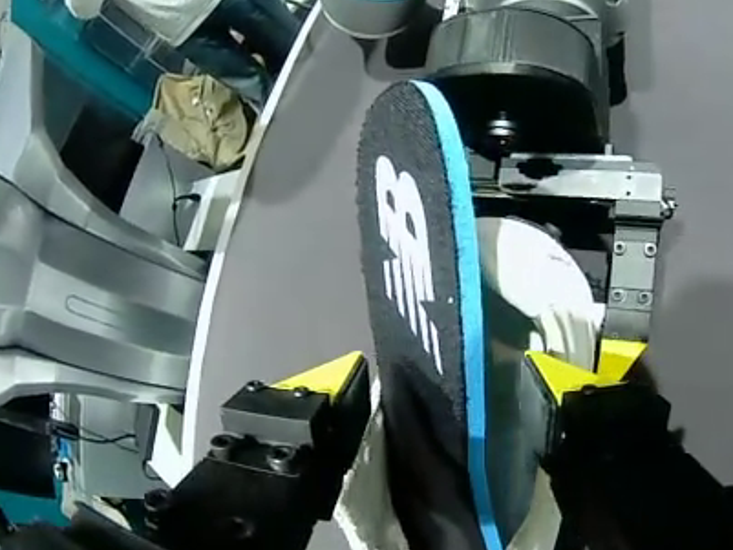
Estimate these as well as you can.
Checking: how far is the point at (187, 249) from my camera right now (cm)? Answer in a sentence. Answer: The picture puts the point at (187, 249) at a depth of 99.6 cm.
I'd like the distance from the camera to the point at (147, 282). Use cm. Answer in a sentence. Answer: The range from the camera to the point at (147, 282) is 62.4 cm.
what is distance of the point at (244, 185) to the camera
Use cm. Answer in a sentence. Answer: The picture puts the point at (244, 185) at a depth of 44.9 cm.
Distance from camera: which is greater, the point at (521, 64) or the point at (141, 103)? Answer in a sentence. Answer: Between the point at (141, 103) and the point at (521, 64), the one that lies farther from the camera is the point at (141, 103).
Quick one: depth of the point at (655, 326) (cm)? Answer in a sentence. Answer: From where the picture was taken, the point at (655, 326) is about 16.3 cm away.
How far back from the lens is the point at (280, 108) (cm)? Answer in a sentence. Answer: Measured from the camera, the point at (280, 108) is 45.4 cm away.
